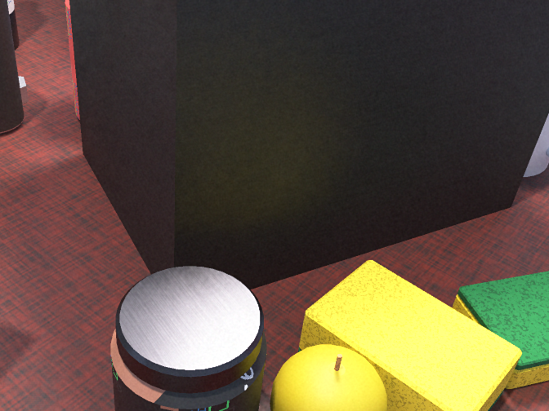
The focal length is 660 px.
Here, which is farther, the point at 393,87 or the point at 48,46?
the point at 48,46

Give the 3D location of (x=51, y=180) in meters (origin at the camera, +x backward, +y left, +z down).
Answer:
(-0.523, 0.178, -0.020)

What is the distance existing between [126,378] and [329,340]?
5.23 inches

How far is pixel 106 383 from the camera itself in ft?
1.24

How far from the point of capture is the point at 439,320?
38.9 centimetres

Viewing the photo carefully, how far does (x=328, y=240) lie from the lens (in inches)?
18.08

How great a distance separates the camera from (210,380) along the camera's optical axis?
277mm

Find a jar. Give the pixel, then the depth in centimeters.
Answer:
[188,343], 28.4 centimeters

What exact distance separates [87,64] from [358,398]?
0.986 feet

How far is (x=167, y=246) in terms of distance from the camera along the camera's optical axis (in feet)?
1.32

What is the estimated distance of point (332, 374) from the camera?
12.93 inches

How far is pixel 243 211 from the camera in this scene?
40.1cm

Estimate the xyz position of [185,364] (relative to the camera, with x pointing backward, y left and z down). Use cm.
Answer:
(-27.4, 3.7, 6.6)

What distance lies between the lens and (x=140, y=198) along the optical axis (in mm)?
431

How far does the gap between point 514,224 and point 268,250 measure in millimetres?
222

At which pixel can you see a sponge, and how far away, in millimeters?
(412, 342), 373 millimeters

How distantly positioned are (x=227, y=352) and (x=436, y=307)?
0.16 m

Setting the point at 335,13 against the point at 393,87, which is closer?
the point at 335,13

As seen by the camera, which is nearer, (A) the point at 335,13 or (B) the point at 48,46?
(A) the point at 335,13
